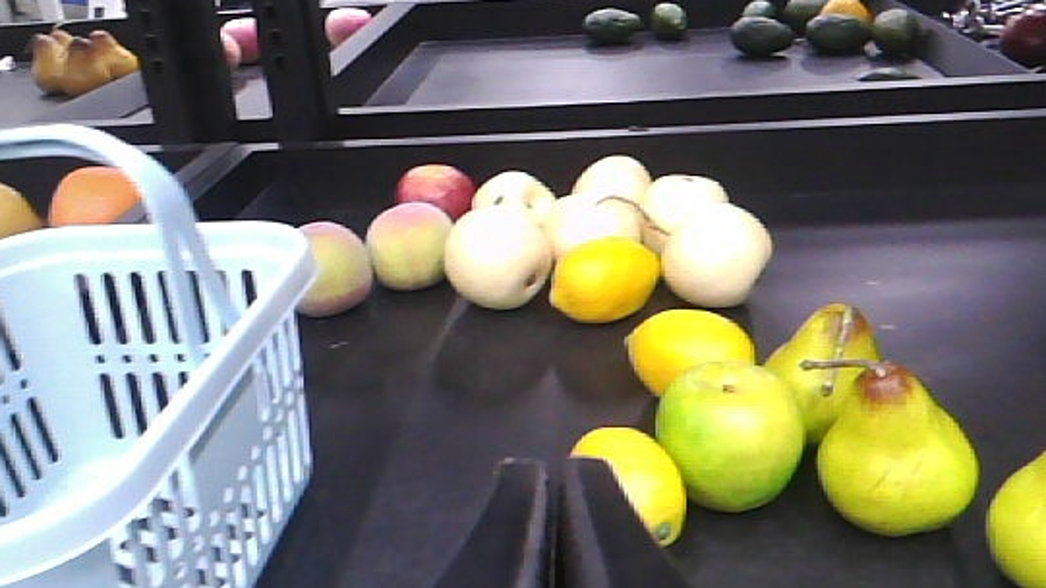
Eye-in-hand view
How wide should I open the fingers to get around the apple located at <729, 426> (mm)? 71 mm.
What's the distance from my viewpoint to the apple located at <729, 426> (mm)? 499 mm.
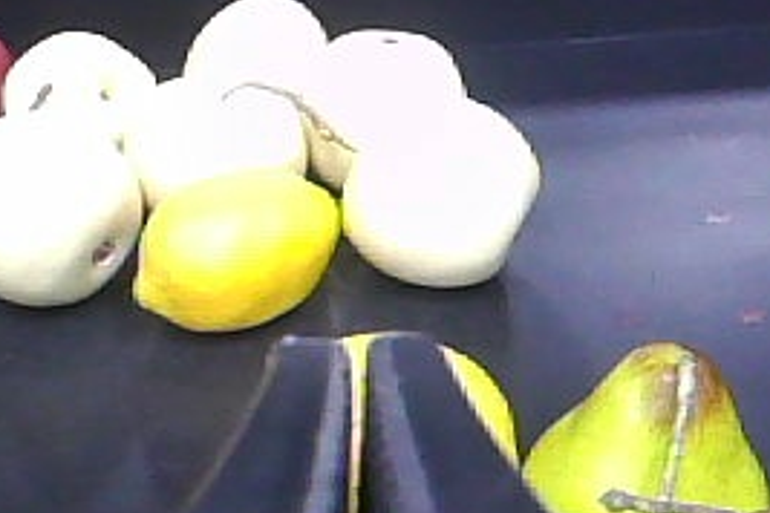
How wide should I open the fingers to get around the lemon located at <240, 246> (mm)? 81 mm.
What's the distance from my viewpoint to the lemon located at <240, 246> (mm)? 578 mm.
